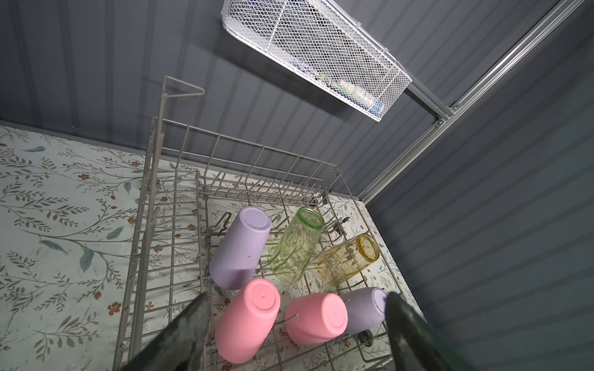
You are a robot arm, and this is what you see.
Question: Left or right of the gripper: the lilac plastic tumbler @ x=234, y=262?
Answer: Left

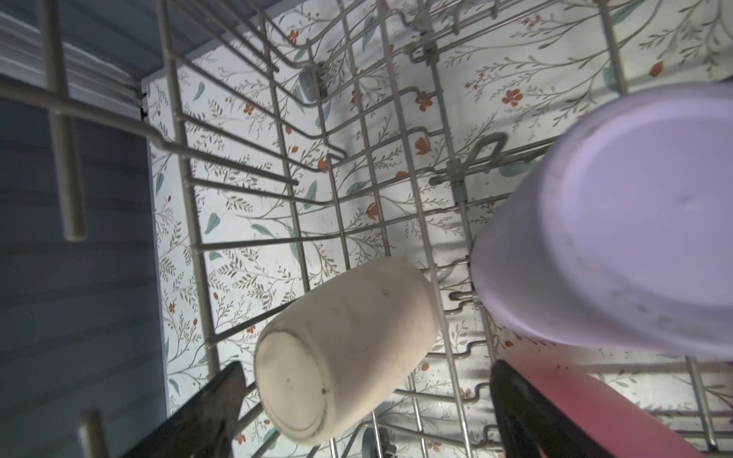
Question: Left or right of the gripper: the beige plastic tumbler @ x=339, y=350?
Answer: Left

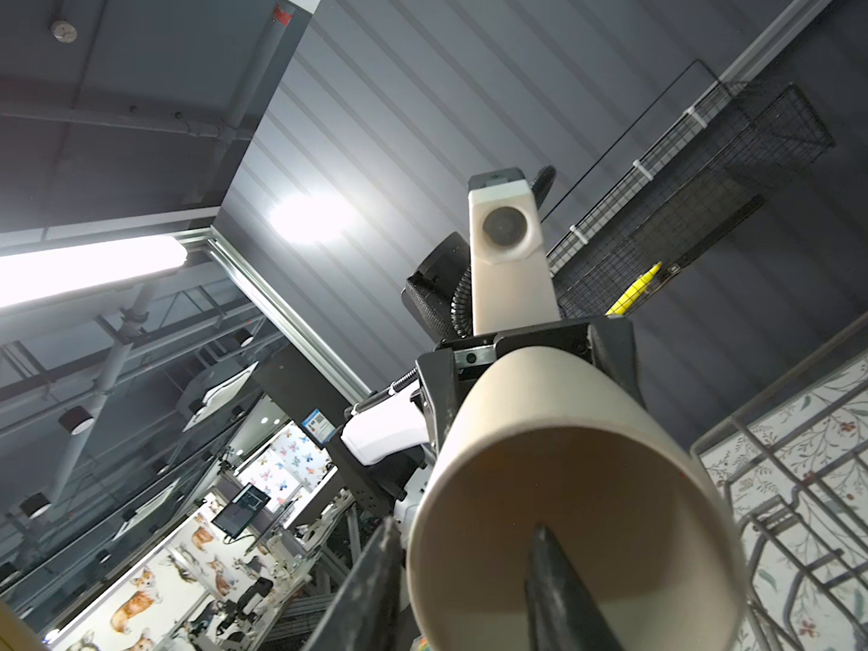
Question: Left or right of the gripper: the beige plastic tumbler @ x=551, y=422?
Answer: Right

